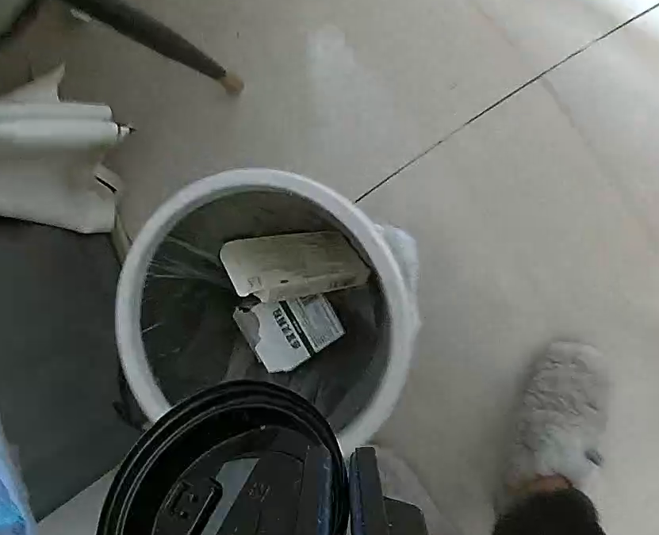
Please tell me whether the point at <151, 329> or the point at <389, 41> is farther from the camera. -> The point at <389, 41> is the farther one.
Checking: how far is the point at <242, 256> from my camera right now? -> The point at <242, 256> sits about 0.467 metres away.
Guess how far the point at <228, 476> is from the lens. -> Looks like 0.133 metres.
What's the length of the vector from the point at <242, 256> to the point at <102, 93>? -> Just about 0.433 metres.
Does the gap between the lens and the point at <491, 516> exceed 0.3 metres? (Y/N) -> Y
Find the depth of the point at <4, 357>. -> 0.429 metres or so.
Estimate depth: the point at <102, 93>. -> 0.675 metres, roughly.
